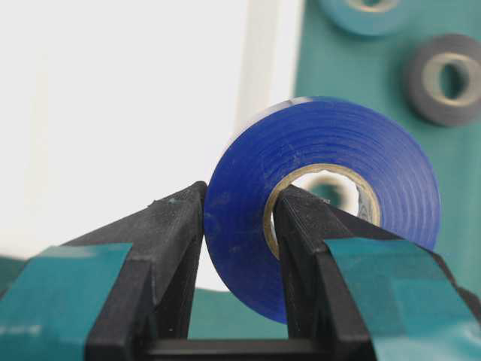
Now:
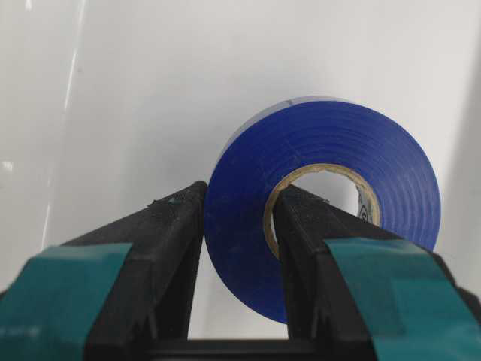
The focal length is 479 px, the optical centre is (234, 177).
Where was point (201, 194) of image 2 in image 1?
on the gripper
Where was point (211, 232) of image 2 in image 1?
moved
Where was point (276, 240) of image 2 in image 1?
moved
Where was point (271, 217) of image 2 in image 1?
moved
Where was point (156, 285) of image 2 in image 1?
on the gripper
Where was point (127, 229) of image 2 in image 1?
on the gripper
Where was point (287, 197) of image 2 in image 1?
on the gripper
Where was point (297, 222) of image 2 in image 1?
on the gripper
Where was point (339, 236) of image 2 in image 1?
on the gripper
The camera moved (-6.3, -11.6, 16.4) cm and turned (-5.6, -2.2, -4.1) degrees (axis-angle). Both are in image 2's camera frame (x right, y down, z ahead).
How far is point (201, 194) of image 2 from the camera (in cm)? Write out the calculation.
In image 1: it moves with the camera, so can't triangulate
Estimated depth ≈ 14.5 cm
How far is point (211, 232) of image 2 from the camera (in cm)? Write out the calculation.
In image 1: it moved, so can't triangulate
Estimated depth ≈ 13.5 cm
